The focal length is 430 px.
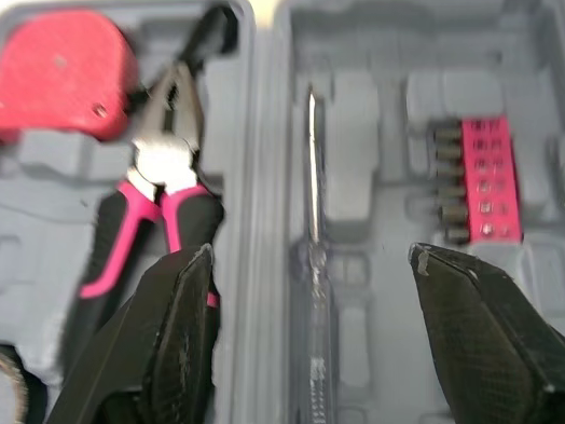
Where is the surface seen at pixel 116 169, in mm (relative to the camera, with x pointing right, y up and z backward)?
(-64, 16, -163)

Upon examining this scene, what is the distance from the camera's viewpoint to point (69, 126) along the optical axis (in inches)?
6.53

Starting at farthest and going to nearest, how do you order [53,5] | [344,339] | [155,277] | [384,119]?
[53,5], [384,119], [344,339], [155,277]

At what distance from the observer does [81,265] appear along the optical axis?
149 mm

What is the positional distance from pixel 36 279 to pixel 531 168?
18.0cm

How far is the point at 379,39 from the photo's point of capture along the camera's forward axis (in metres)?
0.175

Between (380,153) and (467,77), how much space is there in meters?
0.044

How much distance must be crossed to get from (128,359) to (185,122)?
11.9 cm

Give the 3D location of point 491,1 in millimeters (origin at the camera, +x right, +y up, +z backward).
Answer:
(83, 83, -168)

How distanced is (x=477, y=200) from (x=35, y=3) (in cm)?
20.1

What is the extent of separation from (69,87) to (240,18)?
0.075 m

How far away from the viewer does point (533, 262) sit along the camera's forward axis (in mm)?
135

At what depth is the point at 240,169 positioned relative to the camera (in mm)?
153

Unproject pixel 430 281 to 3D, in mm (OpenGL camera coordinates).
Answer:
(32, -15, -93)

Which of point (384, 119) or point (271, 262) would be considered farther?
point (384, 119)

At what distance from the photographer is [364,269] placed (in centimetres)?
14.7

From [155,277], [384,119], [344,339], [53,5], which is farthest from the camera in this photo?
[53,5]

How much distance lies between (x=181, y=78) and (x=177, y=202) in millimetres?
55

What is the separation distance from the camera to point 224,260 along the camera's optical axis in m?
0.145

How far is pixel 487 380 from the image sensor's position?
6.8cm

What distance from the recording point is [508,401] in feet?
0.208

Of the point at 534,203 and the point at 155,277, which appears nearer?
the point at 155,277

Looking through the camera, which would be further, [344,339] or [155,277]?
[344,339]
